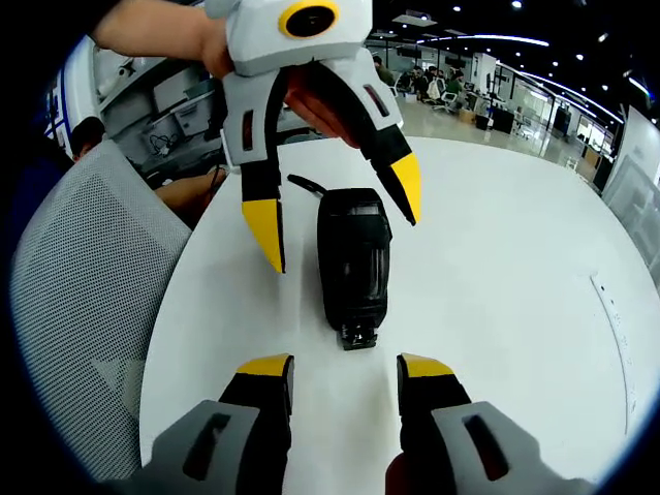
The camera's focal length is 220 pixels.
Check the photo: how much farther is the spot at pixel 310,291 than the spot at pixel 377,375? -> 5.5 centimeters.
Can you tell how far the spot at pixel 395,152 is from the camera? -> 11.9 centimeters.
Of the spot at pixel 452,165 and the spot at pixel 311,343, which is a longer way from the camera? -> The spot at pixel 452,165.
Depth reading at the spot at pixel 314,195? -> 29.0 centimeters.
Is the spot at pixel 381,128 at less than 20 centimeters from the camera? Answer yes or no. -> Yes.
Please determine how far apart the spot at pixel 314,195 and the spot at pixel 381,128 are. -> 18.6 centimeters.
How far off is the spot at pixel 452,165 from the spot at pixel 395,152? -> 29.8 centimeters.
